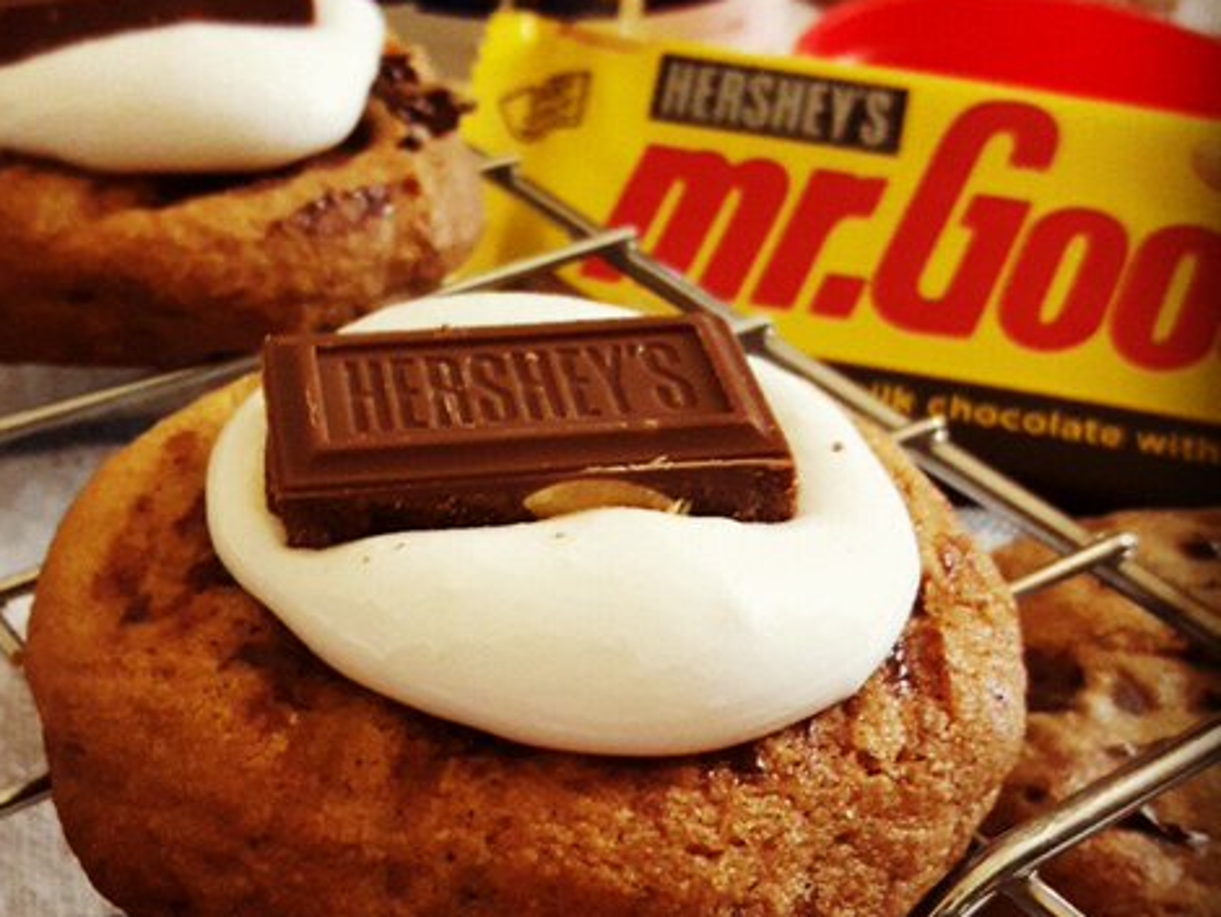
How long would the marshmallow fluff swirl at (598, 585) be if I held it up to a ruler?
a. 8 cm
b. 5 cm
b

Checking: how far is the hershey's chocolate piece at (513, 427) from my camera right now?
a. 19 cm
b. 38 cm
a

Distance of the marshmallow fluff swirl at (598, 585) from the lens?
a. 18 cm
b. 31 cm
a

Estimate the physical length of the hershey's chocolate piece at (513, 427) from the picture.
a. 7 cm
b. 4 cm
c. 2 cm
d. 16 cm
b

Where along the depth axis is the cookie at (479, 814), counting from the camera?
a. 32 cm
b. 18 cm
b

